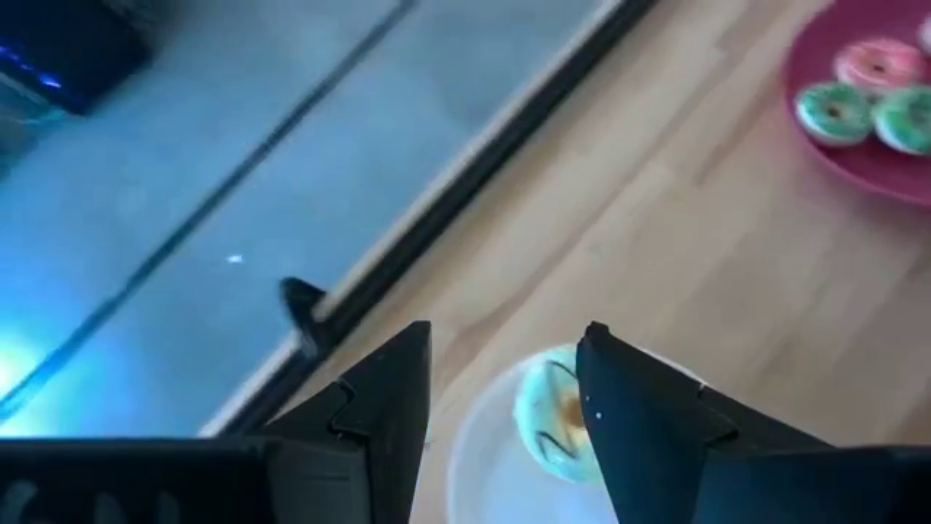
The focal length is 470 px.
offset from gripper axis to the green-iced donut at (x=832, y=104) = 24.9 cm right, 5.1 cm up
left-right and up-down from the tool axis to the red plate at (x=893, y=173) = 28.2 cm right, 0.6 cm up
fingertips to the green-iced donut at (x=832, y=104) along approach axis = 25.8 cm
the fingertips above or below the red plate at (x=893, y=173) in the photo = below
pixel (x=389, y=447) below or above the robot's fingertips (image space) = below
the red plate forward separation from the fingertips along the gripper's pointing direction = 22.9 cm
